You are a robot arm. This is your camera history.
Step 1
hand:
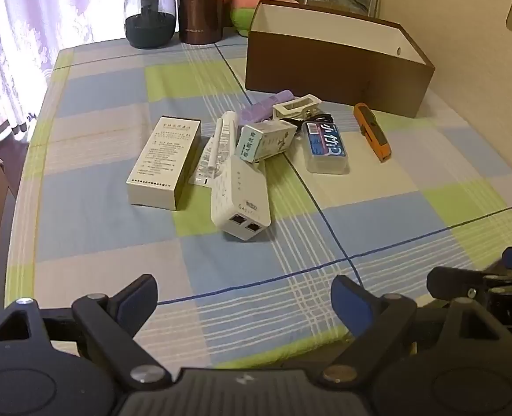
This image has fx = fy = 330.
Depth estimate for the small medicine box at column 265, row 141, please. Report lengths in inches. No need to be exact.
Approximately 15 inches.
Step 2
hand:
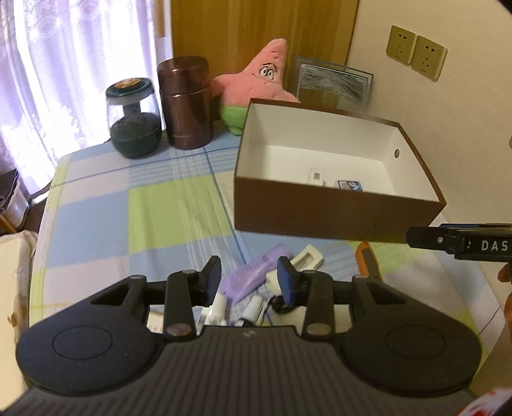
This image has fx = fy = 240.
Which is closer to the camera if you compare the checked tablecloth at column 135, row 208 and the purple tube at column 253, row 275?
The purple tube is closer.
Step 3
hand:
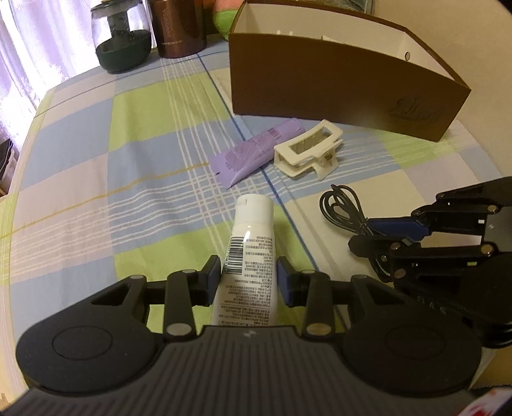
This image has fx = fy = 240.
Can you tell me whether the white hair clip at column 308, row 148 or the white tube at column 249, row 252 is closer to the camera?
Going with the white tube.
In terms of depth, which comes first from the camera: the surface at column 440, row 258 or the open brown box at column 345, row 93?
Closer: the surface at column 440, row 258
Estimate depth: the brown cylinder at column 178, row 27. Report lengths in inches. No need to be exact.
14 inches, roughly.
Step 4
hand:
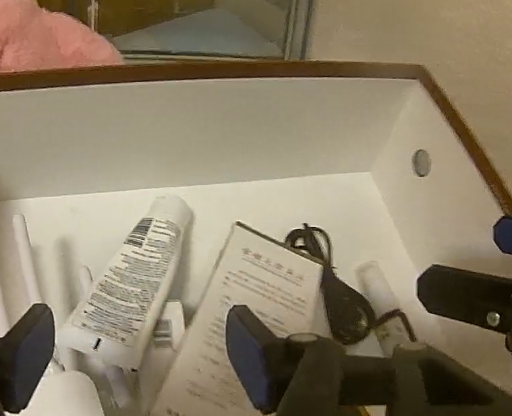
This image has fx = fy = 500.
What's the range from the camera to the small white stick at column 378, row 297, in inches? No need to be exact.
The camera is 14 inches from the small white stick at column 378, row 297.
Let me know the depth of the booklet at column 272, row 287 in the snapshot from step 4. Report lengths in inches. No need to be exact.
The booklet at column 272, row 287 in the snapshot from step 4 sits about 11 inches away.
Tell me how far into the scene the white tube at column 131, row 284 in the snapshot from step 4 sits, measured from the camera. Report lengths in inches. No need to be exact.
Looks like 11 inches.
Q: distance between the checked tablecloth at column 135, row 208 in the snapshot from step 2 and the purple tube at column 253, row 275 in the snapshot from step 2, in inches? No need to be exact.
That's roughly 10 inches.
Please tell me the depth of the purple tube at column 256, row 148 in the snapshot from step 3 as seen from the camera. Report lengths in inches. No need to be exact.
Approximately 10 inches.
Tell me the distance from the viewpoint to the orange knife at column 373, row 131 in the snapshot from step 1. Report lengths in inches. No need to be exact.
That's 20 inches.
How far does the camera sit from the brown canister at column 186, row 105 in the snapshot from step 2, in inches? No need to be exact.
Its depth is about 17 inches.
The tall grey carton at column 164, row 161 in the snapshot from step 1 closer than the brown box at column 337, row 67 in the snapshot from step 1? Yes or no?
yes
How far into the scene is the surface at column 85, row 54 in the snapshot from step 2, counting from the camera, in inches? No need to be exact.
It's 34 inches away.
